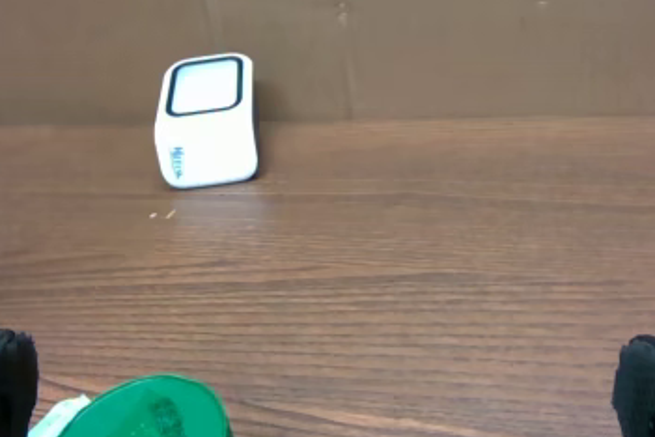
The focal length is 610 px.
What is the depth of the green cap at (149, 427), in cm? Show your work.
True size ≈ 6.2 cm
Endpoints: (66, 427), (230, 427)
Size in pixels = 230 − 66 = 164 px
Distance = focal length × true size / size in pixels = 610 × 6.2 / 164 = 23.1 cm
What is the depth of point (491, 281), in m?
0.389
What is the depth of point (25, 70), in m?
0.761
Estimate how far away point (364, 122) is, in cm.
64.3
